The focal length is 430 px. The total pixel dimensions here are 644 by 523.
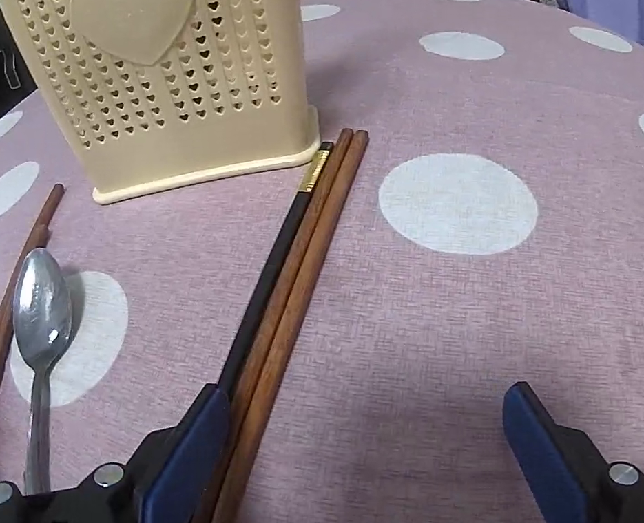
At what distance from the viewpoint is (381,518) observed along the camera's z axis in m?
0.101

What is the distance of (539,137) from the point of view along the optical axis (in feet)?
0.677

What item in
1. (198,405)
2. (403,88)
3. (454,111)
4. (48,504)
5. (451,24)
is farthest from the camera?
(451,24)

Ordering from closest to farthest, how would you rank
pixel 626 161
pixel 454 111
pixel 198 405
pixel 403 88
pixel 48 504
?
pixel 48 504 < pixel 198 405 < pixel 626 161 < pixel 454 111 < pixel 403 88

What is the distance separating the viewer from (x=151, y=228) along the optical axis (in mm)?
196

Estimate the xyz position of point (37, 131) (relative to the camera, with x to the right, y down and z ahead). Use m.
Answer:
(-0.277, -0.126, 0.327)

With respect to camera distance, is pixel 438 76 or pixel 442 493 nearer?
pixel 442 493

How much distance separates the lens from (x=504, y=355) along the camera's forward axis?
12.8 cm

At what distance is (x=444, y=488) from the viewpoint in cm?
10.4

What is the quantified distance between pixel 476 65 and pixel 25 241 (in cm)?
32.8

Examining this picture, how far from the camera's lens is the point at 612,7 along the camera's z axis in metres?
0.478

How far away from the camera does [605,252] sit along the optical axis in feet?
0.489

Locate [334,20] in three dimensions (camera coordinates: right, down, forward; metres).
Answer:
(0.007, -0.243, 0.378)

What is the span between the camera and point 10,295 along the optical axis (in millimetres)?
177

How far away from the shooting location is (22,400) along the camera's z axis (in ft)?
0.460

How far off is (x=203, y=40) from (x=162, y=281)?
0.105 meters

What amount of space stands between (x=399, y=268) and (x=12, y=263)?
0.217m

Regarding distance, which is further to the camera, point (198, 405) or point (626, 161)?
point (626, 161)

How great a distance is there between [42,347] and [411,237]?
164mm

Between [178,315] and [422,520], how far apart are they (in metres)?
0.114

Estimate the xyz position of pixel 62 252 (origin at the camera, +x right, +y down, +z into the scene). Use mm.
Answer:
(-140, -6, 197)

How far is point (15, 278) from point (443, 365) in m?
0.213

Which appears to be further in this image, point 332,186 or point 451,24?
point 451,24
